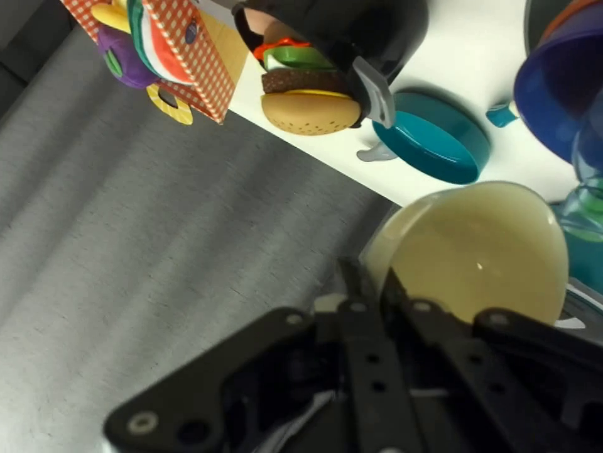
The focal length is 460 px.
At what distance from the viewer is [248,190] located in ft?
4.23

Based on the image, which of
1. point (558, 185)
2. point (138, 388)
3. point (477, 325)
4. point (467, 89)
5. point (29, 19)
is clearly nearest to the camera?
point (477, 325)

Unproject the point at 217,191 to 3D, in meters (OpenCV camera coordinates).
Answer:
(-0.242, -0.100, 1.304)

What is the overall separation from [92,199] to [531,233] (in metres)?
1.37

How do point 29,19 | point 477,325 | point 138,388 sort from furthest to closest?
point 29,19 → point 138,388 → point 477,325

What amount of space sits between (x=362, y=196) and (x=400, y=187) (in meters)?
0.57

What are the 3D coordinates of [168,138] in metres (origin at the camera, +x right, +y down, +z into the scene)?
(-0.398, -0.263, 1.354)

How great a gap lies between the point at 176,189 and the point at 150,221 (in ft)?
0.39

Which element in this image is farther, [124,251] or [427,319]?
[124,251]

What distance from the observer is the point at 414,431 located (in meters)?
0.08

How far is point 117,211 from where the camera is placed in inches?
52.36

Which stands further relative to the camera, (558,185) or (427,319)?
(558,185)

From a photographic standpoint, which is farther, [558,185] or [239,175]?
[239,175]

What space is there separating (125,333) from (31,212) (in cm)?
48.5

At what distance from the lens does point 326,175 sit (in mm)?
1262

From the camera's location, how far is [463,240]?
0.17m

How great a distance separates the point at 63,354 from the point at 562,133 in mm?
1397

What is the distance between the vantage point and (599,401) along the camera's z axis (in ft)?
0.34

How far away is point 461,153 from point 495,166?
0.109ft

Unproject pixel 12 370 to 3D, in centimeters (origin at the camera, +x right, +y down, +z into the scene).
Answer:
(-83.3, 41.6, 128.4)

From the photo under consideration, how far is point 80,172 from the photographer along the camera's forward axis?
1.37 m

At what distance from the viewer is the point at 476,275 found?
173 mm

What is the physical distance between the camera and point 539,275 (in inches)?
6.79
